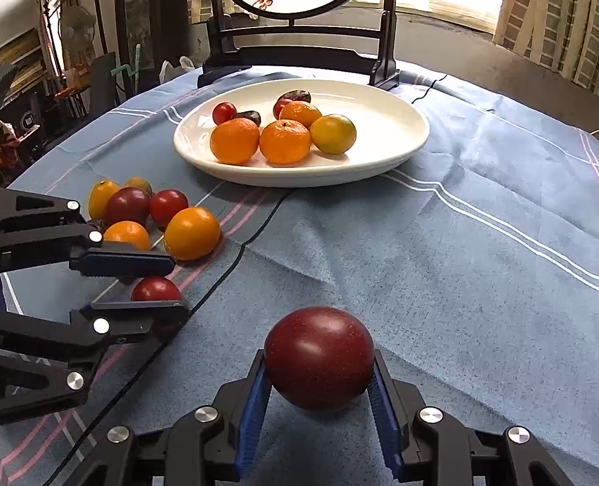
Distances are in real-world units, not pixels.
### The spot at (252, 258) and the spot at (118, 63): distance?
The direct distance between the spot at (252, 258) and the spot at (118, 63) works out to 213.3 cm.

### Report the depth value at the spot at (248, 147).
The distance between the lens and the spot at (248, 147) is 24.9 cm.

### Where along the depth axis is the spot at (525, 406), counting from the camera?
Measured from the camera, the spot at (525, 406) is 10.8 cm away.

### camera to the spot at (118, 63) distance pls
From the viewpoint of this photo, the spot at (118, 63) is 147.3 cm away.

